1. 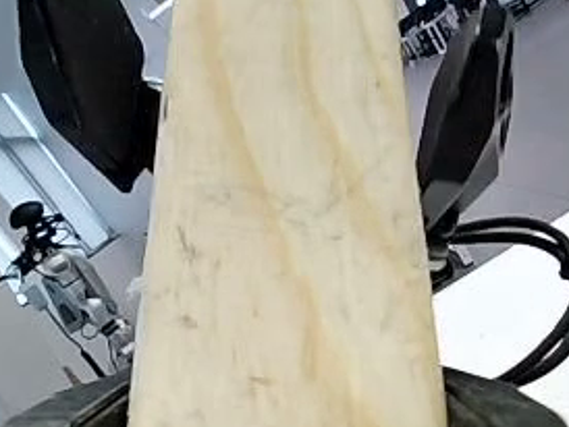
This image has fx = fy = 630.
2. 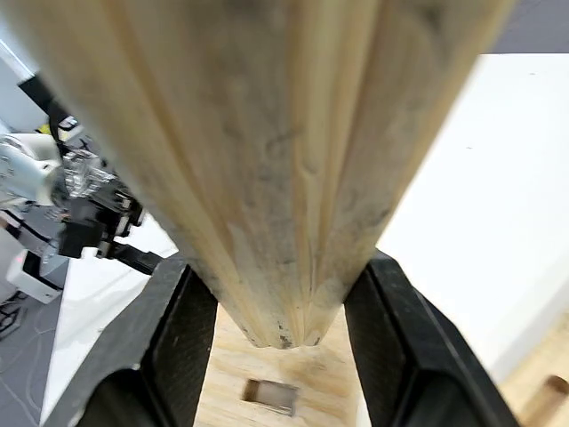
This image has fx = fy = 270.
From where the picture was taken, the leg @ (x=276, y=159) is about four centimetres away.
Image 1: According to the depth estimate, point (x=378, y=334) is eight centimetres from the camera.
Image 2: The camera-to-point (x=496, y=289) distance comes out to eighteen centimetres.
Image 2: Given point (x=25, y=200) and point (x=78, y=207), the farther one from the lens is point (x=25, y=200).
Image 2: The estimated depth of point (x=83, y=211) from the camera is twenty-five centimetres.
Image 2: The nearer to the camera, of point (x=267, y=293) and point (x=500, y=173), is point (x=267, y=293).
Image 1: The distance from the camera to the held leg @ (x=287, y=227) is eight centimetres.
